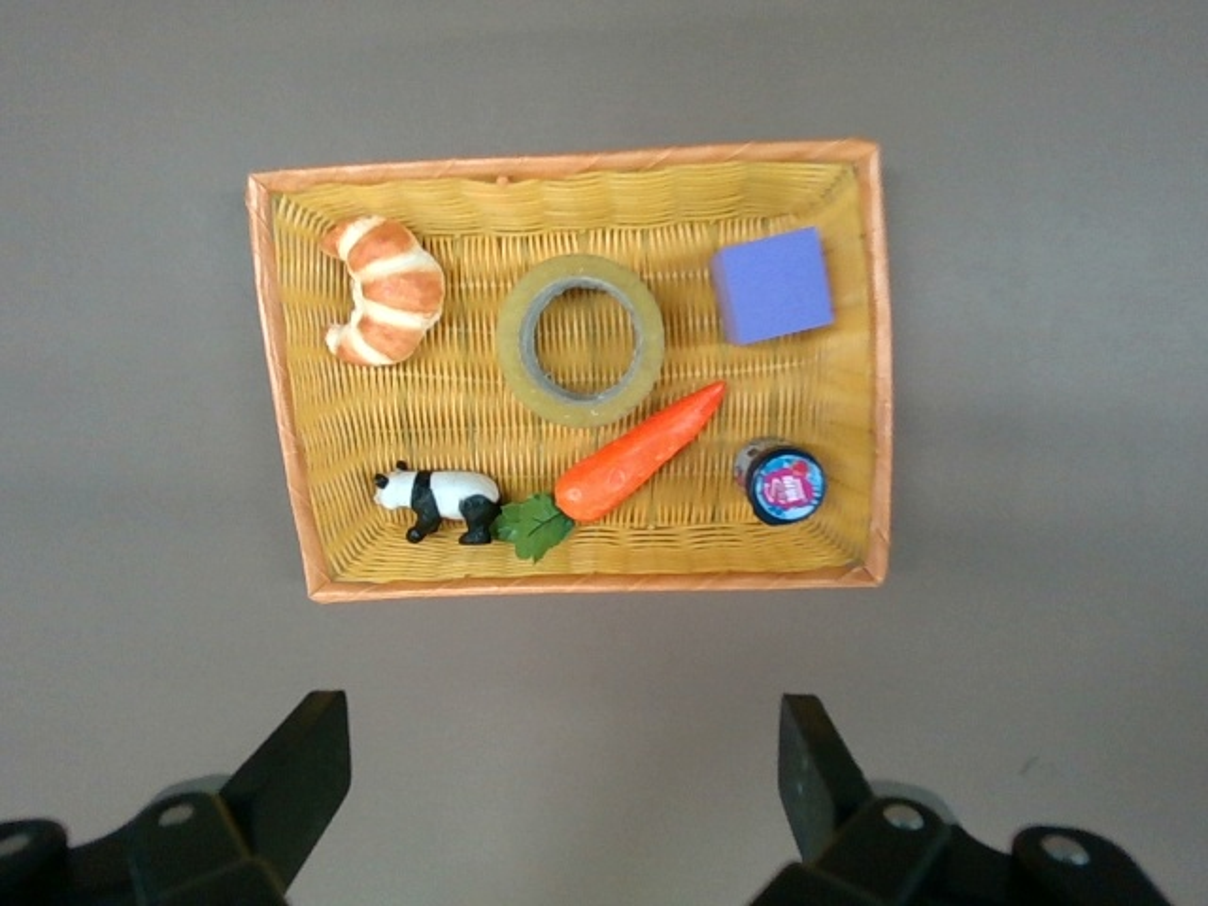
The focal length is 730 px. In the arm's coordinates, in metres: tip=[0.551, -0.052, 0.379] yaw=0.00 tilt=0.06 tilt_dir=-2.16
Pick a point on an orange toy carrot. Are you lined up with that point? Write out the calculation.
Orange toy carrot: pixel (601, 480)
Spot straight below the gripper: (613, 479)
Gap right in the image ~ -0.008 m
Gap up in the image ~ -0.001 m
Image right, in the arm's axes = (cos(yaw), sin(yaw)) = (cos(0.00), sin(0.00)) = (1.000, 0.000)
Image up, in the arm's axes = (-sin(yaw), cos(yaw)) = (0.000, 1.000)
Move = gap right * image right + gap up * image up = -0.008 * (1.000, 0.000) + (-0.001) * (0.000, 1.000) = (-0.008, -0.001) m
New position = tip + move = (0.551, -0.052) + (-0.008, -0.001) = (0.543, -0.053) m
Distance to move = sqrt((-0.008)**2 + (-0.001)**2) = 0.008 m
Lined up (within 0.02 m)? 0.008 < 0.02, so yes
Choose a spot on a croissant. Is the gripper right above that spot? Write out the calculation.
Croissant: pixel (397, 274)
Spot straight below the gripper: (613, 479)
Gap right in the image ~ -0.137 m
Gap up in the image ~ 0.140 m
Image right, in the arm's axes = (cos(yaw), sin(yaw)) = (cos(0.00), sin(0.00)) = (1.000, 0.000)
Image up, in the arm's axes = (-sin(yaw), cos(yaw)) = (0.000, 1.000)
Move = gap right * image right + gap up * image up = -0.137 * (1.000, 0.000) + 0.140 * (0.000, 1.000) = (-0.137, 0.140) m
New position = tip + move = (0.551, -0.052) + (-0.137, 0.140) = (0.414, 0.088) m
Distance to move = sqrt((-0.137)**2 + 0.140**2) = 0.196 m
Lined up (within 0.02 m)? 0.196 >= 0.02, so no
